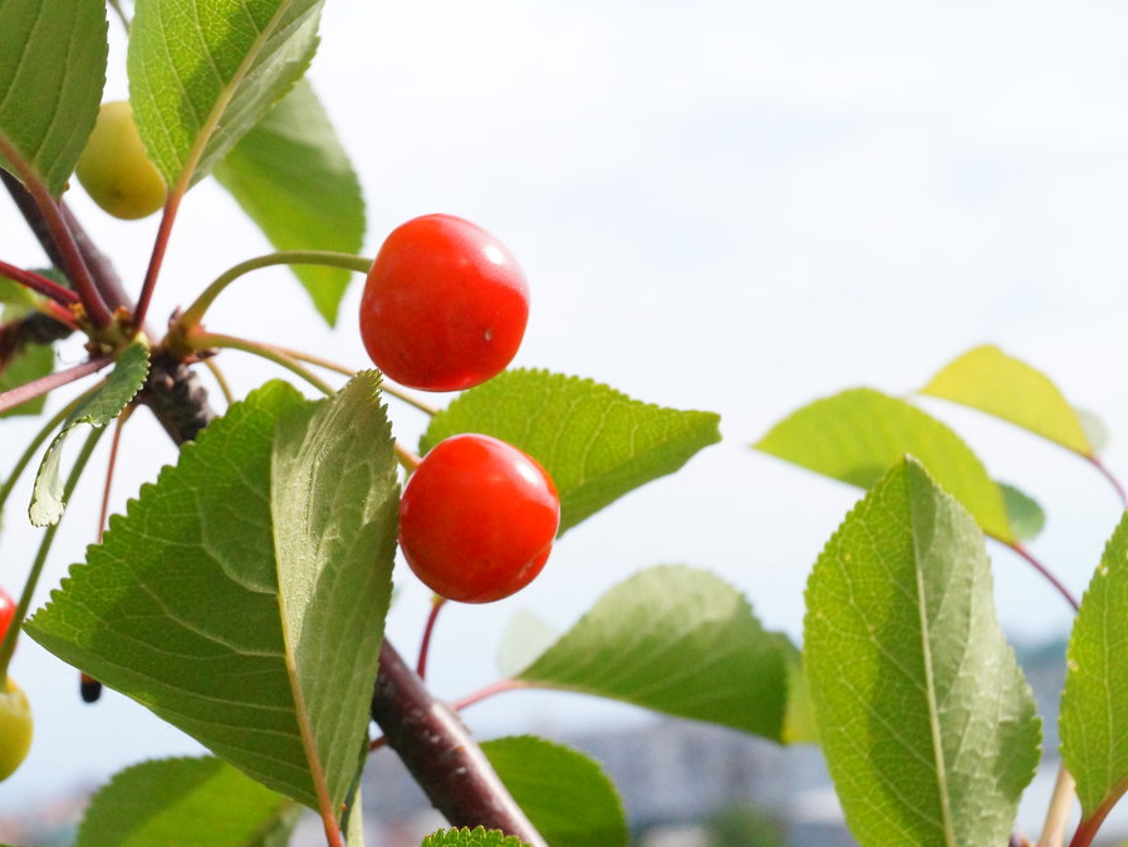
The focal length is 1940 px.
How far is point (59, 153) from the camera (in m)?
0.213
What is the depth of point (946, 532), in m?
0.214
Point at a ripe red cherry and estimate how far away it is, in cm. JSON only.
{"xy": [442, 304], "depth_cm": 20.0}
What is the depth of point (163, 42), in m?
0.206
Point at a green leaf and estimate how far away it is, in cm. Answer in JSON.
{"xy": [249, 588], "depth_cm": 18.3}
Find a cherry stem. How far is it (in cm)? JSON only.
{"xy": [30, 583], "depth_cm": 23.6}
